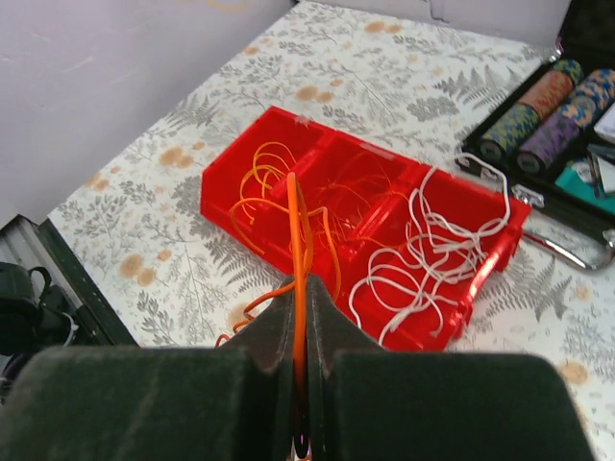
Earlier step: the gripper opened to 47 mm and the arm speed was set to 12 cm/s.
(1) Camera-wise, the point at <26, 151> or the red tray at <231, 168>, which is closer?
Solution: the red tray at <231, 168>
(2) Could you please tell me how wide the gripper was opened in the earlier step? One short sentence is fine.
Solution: The gripper was opened to 47 mm.
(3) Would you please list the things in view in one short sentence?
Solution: In view are a red divided container, orange and white cords, a patterned tablecloth, an open black case with cylindrical items, and a dark gripper.
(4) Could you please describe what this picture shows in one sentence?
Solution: A dark gripper holds an orange cord above a red divided container of orange and white cords on a patterned tablecloth, with an open black case nearby.
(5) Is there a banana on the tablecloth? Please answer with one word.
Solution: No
